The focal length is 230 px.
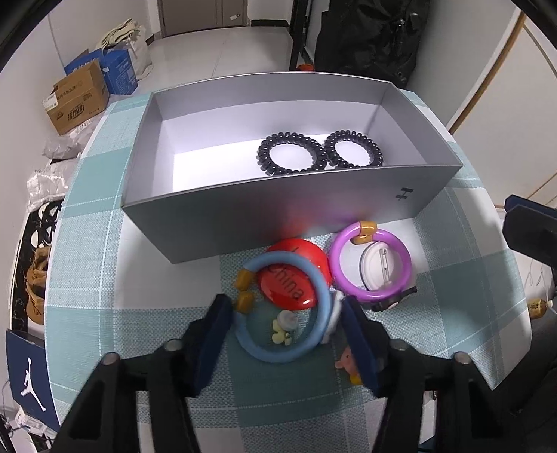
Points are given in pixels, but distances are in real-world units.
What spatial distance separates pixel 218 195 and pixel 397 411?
9.3cm

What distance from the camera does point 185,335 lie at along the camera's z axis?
0.077 meters

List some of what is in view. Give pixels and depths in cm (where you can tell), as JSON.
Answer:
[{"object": "small cartoon charm", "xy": [347, 365], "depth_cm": 9.7}, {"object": "checked tablecloth", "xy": [323, 419], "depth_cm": 9.1}, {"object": "red badge", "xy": [297, 277], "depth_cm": 12.4}, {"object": "white badge", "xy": [379, 266], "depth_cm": 13.6}, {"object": "brown carton", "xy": [78, 97]}, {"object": "open grey box", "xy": [285, 217], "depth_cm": 11.4}]

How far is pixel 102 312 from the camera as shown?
0.355 feet

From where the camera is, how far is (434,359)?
0.061 m

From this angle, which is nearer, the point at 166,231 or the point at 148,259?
the point at 166,231

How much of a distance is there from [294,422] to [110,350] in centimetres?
11.7

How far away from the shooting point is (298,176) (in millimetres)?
86

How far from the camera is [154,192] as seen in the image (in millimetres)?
115

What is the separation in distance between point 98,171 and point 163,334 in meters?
0.158

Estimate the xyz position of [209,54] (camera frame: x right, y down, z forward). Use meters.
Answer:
(-0.467, -1.167, 1.181)

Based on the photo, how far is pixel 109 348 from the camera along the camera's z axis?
0.098 m

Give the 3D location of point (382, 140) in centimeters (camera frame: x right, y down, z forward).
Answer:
(9.0, -7.7, 17.8)

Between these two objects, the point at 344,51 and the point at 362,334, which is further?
the point at 344,51

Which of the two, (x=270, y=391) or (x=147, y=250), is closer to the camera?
(x=270, y=391)

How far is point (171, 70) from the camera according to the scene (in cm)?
105.9

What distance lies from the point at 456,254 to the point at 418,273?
50mm

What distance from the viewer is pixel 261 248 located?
5.45 inches
